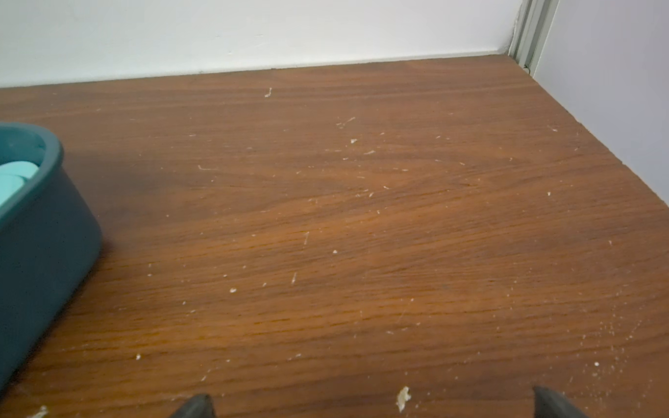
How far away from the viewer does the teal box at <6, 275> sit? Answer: 175mm.
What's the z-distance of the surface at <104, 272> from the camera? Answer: 228mm.
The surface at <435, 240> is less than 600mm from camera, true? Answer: Yes.
